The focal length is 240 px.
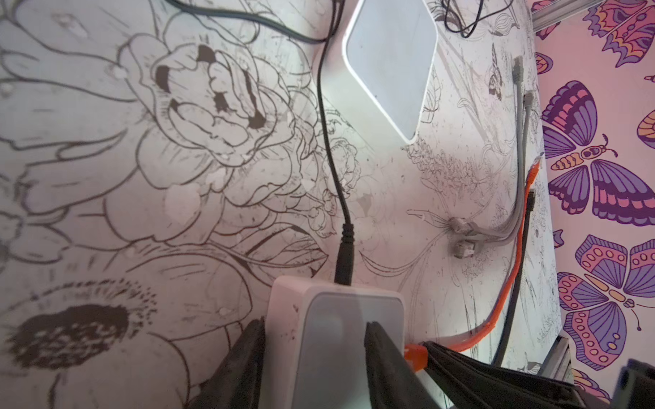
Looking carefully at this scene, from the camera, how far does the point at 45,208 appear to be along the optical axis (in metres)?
0.060

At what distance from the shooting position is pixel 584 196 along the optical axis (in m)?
0.583

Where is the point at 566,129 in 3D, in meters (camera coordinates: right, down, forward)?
(0.568, -0.169, 0.609)

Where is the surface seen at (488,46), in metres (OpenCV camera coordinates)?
(0.225, -0.207, 0.348)

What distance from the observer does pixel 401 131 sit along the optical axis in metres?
0.137

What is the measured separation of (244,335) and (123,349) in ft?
0.112

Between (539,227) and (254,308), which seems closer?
(254,308)

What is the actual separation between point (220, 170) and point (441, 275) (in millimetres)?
189

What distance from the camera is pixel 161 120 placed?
78mm

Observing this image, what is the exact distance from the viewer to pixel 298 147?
11.6 cm

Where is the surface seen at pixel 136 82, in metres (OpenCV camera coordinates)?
(-0.061, -0.037, 0.074)

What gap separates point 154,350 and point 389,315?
0.288 ft

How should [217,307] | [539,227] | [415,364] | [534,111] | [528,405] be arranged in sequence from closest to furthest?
[217,307] → [528,405] → [415,364] → [539,227] → [534,111]

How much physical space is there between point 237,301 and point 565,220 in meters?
0.780

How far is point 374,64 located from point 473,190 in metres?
0.203

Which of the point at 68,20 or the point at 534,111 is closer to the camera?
the point at 68,20

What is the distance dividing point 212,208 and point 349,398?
0.271 feet

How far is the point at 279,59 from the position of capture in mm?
111

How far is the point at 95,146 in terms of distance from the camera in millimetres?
67

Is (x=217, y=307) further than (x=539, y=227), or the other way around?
(x=539, y=227)

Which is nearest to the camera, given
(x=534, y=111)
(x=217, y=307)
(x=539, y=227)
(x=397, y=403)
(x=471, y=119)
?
(x=397, y=403)

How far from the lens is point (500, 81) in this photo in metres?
0.376

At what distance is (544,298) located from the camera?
1.540ft
